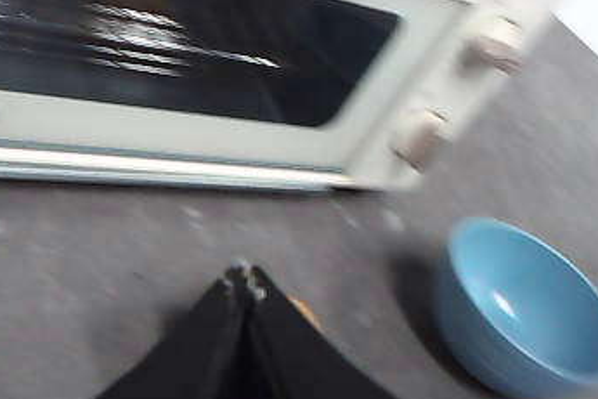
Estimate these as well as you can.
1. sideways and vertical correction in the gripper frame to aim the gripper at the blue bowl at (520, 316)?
The gripper should go 181 mm right and 223 mm down.
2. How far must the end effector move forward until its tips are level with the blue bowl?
Estimated 339 mm.
